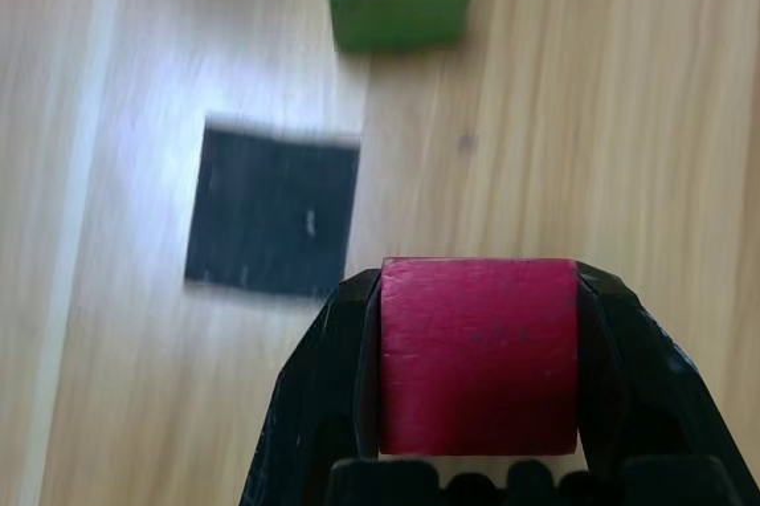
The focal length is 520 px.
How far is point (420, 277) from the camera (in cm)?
10.7
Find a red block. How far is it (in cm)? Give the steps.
Position in the image: (478, 375)
Edges: (478, 260), (478, 455)
Size in the image = 455 − 260 = 195 px
Real size ≈ 3.9 cm
Distance = focal length × real size / size in the image = 520 × 3.9 / 195 = 10.4 cm
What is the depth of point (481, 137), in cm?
17.4
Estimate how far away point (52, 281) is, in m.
0.154
